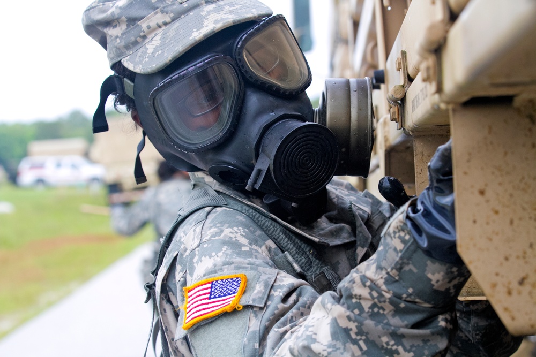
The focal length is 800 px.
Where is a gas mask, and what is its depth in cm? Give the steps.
Pixel: (257, 115)
Edge pixels: (119, 81), (370, 145)
Apparent size = √((370 − 119)² + (145 − 81)²) = 259 px
True size ≈ 27.9 cm
Distance = focal length × true size / apparent size = 800 × 27.9 / 259 = 86.2 cm
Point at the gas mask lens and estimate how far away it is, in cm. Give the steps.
Pixel: (198, 104)
Edge pixels: (169, 137), (231, 65)
Apparent size = √((231 − 169)² + (137 − 65)²) = 95 px
True size ≈ 10.2 cm
Distance = focal length × true size / apparent size = 800 × 10.2 / 95 = 85.9 cm
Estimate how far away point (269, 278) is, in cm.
74.6
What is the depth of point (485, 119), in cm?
60.6
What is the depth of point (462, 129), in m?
0.609
